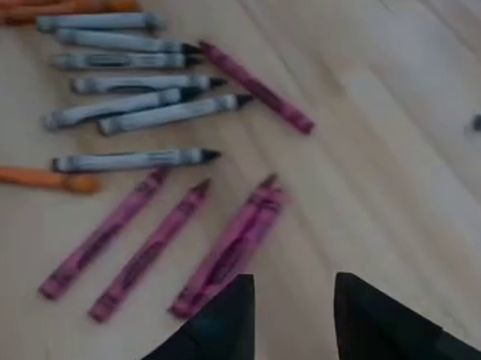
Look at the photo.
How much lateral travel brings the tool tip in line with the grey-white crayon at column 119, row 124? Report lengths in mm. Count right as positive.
-86
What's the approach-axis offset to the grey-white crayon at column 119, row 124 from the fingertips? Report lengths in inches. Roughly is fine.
6
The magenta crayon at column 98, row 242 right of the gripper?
no
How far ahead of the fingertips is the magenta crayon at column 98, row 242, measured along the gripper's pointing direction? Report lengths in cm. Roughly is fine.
11
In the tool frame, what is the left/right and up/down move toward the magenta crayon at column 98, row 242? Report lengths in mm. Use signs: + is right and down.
[-88, 37]
